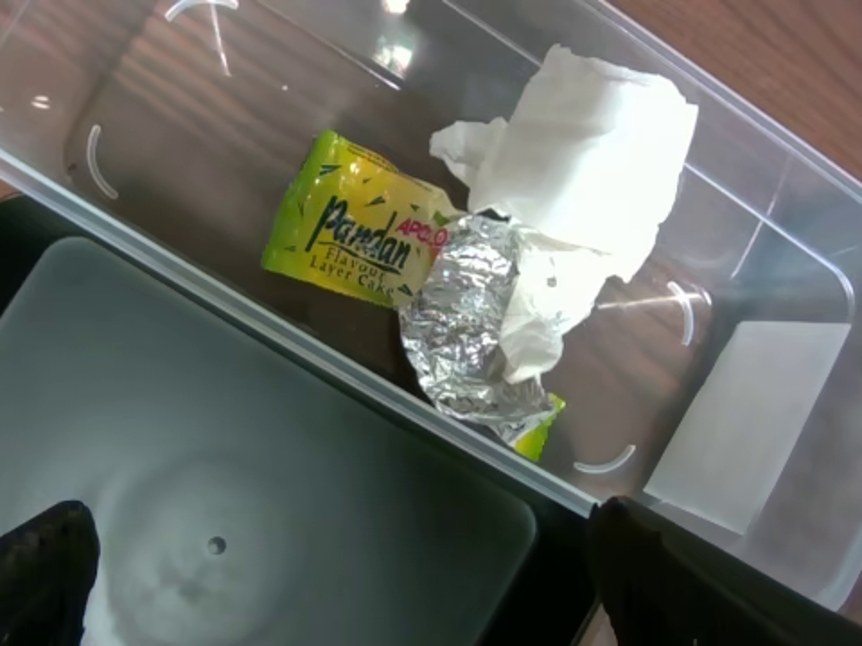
**For the tub at (126, 108), give the up-or-down offset from the gripper's boresight in the wrist image. Use centimeters.**
Up: 4.6 cm

**Figure out whether the tub at (126, 108) lies left or right of the hand.**
Left

**Can you tell how far the tub at (126, 108) is from the camera? Use centimeters.**
24.1 cm

